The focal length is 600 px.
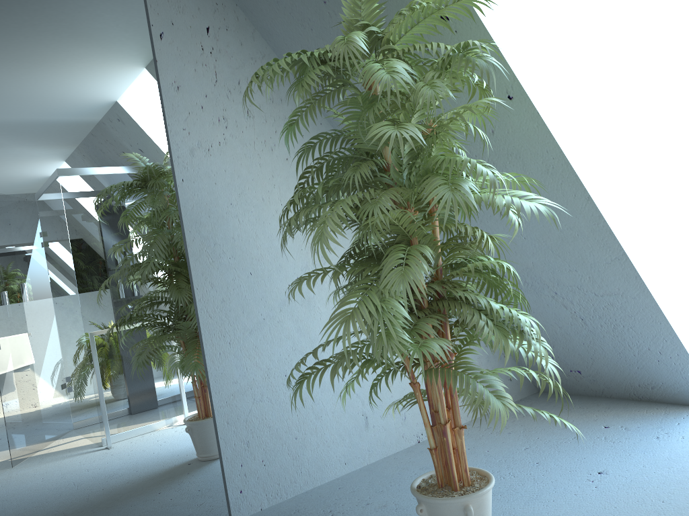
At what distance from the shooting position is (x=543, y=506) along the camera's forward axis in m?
2.30

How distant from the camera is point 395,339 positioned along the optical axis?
162cm

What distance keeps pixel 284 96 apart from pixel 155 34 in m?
0.68

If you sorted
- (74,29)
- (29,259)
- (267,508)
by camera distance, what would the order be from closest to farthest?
(29,259)
(74,29)
(267,508)

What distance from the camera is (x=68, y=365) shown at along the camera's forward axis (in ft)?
7.67

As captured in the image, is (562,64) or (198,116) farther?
(198,116)

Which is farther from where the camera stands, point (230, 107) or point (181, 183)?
point (230, 107)

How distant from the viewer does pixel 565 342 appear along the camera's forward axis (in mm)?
3413

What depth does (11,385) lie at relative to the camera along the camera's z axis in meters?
2.22

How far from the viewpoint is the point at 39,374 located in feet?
7.46

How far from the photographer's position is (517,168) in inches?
106

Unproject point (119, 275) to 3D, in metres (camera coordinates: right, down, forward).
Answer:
(-0.94, 0.07, 2.49)

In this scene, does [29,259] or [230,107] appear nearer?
[29,259]

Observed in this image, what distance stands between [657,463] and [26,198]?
2787 mm

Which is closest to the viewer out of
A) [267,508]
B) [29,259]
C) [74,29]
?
[29,259]

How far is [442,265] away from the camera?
2.05m

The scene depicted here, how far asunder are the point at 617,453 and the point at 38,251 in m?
2.61

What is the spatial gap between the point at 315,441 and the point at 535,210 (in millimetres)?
1780

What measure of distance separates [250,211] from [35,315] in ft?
3.38

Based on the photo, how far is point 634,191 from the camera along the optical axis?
278 cm

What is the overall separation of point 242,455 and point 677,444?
6.43 ft

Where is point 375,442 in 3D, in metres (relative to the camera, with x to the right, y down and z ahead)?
(0.16, 0.97, 3.14)

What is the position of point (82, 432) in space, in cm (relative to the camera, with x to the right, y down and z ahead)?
(-103, 69, 234)
